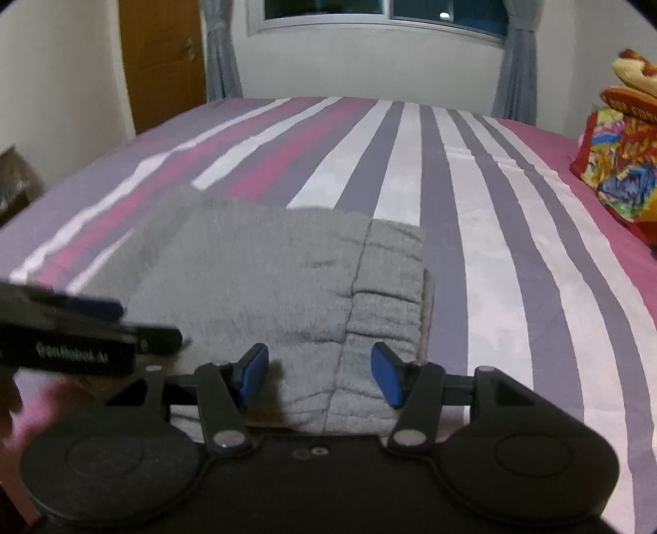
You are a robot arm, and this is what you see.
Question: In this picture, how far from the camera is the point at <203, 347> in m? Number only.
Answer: 0.168

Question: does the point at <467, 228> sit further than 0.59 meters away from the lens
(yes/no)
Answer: No

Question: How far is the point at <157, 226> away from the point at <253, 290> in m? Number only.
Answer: 0.152

